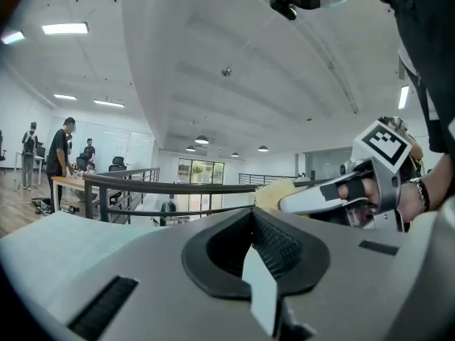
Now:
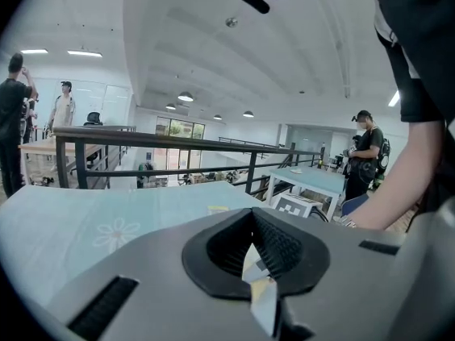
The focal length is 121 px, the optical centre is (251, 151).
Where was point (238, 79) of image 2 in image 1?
[248, 118]
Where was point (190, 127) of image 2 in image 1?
[211, 166]
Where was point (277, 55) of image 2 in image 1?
[277, 90]
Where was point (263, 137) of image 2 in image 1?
[281, 169]
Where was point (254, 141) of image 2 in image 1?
[273, 174]
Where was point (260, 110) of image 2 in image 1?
[273, 143]
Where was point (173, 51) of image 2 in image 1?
[186, 100]
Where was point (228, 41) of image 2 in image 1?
[232, 86]
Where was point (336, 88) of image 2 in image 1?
[343, 106]
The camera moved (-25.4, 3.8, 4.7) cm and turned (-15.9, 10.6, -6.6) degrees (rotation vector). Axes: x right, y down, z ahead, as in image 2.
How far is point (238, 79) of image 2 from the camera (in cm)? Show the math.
Same point in image 1: (248, 118)
Lens distortion: too large to triangulate
Depth ≈ 427.4 cm
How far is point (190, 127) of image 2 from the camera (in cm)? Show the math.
Same point in image 1: (211, 166)
Lens distortion: small
With the camera's turn undone = (211, 166) rotated by (15.9, -10.6, 6.6) degrees = (184, 125)
Parallax in x = 184 − 190 = -6 px, too small to triangulate
Depth ≈ 588.1 cm
